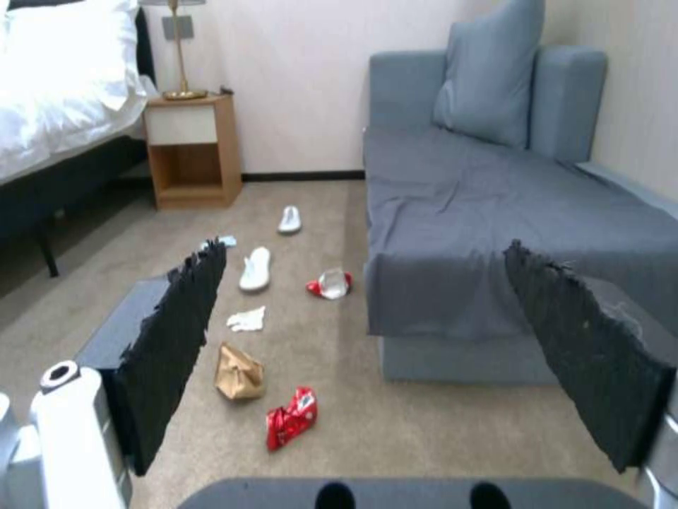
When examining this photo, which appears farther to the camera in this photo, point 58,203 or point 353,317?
point 58,203

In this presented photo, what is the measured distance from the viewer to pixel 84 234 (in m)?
1.656

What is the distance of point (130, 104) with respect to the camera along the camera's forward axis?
158.6 cm

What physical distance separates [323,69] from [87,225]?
142.0 centimetres

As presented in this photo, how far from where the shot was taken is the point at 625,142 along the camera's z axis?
41.70 inches

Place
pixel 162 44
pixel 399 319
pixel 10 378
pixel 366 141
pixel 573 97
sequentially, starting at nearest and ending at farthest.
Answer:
pixel 399 319 < pixel 10 378 < pixel 573 97 < pixel 366 141 < pixel 162 44

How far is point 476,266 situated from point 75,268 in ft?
5.108

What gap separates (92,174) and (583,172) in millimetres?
1935

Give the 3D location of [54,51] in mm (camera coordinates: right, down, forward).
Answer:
(-1464, -783, 1726)

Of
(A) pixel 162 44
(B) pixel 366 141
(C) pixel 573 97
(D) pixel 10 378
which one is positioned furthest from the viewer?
(A) pixel 162 44

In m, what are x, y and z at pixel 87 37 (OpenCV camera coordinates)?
(-1.322, -0.852, 1.755)

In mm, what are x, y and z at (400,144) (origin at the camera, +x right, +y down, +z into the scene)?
(254, -356, 1461)

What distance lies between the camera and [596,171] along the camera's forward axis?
3.595 feet

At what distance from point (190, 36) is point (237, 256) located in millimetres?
1210

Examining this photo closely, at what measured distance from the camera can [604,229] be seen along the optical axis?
77.4cm

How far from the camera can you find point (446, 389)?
88.1 cm

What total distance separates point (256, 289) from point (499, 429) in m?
0.828

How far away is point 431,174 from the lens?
3.638 ft

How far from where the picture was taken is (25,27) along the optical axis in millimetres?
1803

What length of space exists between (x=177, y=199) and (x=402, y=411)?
5.180 ft

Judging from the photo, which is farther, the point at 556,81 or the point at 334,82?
the point at 334,82

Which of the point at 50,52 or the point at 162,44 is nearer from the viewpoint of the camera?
the point at 50,52

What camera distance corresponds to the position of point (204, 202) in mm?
1890
